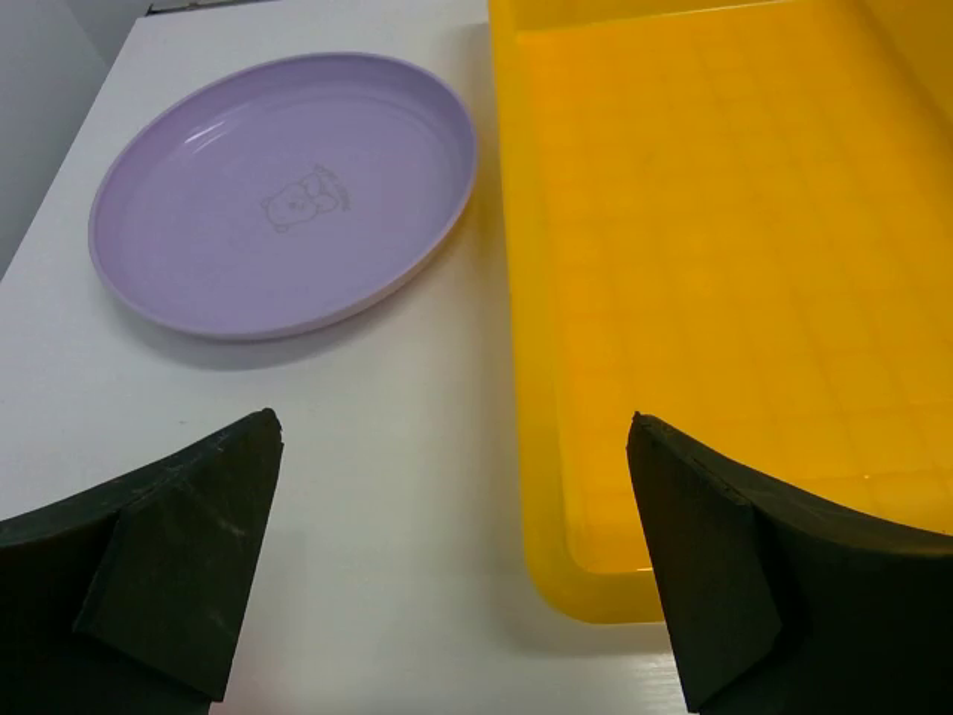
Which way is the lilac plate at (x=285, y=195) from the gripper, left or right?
left
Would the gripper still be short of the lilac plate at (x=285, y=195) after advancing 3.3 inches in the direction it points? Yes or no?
Yes.
